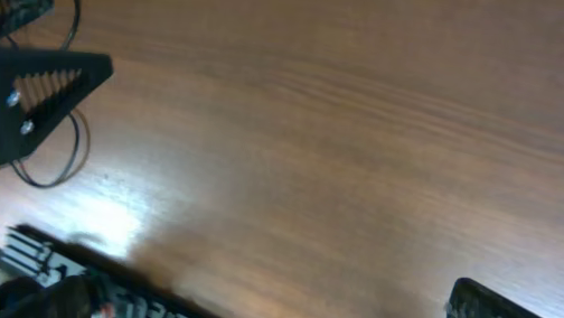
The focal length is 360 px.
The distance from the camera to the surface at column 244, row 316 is 479 mm.
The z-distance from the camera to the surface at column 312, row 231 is 445 mm.
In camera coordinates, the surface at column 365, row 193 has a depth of 425 mm.
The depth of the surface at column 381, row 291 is 423 mm.
